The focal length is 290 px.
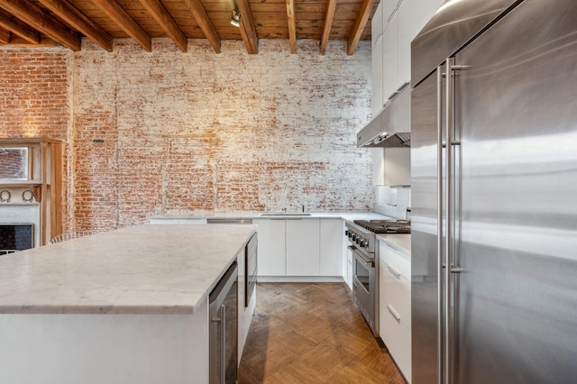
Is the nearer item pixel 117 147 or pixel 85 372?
pixel 85 372

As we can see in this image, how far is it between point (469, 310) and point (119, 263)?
1.40m

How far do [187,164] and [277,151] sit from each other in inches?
57.1

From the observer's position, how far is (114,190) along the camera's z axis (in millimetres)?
4688

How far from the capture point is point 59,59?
15.1 feet

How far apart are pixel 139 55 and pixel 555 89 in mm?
5354

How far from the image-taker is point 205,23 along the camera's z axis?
3891 mm

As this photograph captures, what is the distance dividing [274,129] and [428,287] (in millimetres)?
3737

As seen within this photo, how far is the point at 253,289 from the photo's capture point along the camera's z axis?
2645 millimetres

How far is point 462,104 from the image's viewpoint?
1.04 metres

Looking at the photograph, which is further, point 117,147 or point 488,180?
point 117,147

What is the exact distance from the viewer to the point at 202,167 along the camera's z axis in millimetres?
4672

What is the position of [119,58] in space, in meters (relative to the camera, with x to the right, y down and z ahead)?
(-2.69, -2.13, 4.67)

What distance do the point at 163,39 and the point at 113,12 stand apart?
1073 millimetres

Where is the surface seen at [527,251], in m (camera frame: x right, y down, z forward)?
(0.61, 0.15, 0.75)

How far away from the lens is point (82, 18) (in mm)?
4012

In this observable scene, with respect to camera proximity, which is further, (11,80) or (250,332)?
(11,80)

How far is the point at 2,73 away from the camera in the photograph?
459cm

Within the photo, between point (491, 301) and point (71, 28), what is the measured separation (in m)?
5.93

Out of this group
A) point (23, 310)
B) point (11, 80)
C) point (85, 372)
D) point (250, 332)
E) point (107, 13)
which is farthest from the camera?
point (11, 80)

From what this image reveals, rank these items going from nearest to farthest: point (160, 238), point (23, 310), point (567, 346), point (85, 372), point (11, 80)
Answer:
point (567, 346)
point (23, 310)
point (85, 372)
point (160, 238)
point (11, 80)

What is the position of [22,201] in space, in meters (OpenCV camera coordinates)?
(-3.97, 0.14, 4.38)

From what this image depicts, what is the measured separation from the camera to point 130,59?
4.67 m
